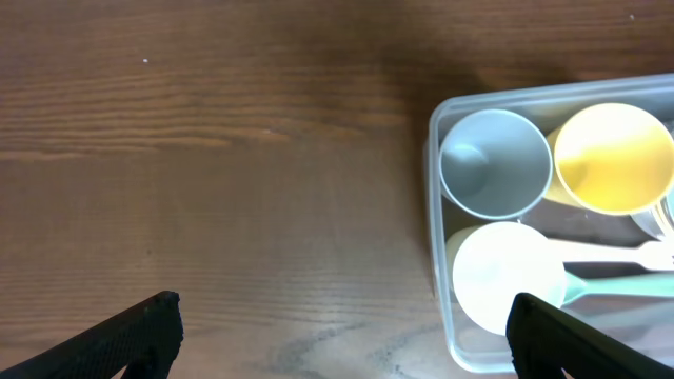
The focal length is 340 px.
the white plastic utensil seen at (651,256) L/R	right
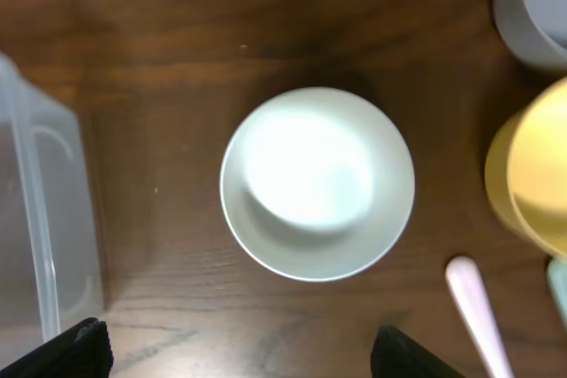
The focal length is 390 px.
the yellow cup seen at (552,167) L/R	right
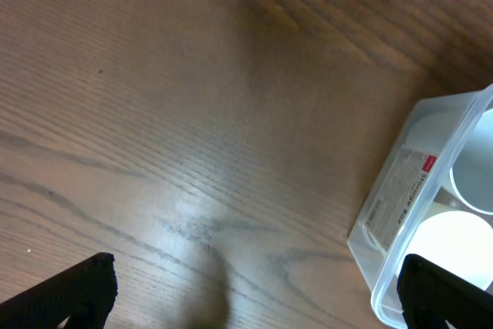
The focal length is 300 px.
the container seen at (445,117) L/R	right
